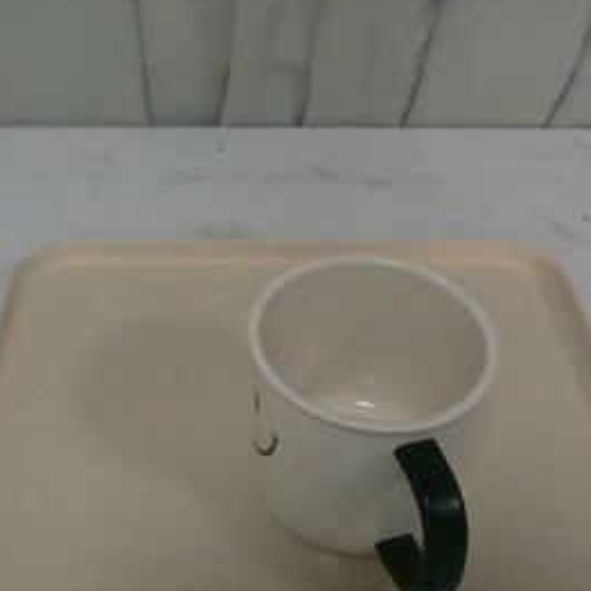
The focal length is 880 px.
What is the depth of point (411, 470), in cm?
31.0
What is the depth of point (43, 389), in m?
0.414
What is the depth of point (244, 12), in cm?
55.5
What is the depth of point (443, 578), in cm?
29.2
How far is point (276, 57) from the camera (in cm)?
58.0
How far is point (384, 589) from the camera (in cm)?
33.7
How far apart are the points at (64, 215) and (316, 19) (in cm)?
20.2
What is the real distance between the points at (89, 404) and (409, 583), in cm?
17.0
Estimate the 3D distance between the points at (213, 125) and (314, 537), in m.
0.334
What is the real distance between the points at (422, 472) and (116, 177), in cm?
32.2
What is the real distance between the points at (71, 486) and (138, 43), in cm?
30.1
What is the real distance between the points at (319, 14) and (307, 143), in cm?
10.6
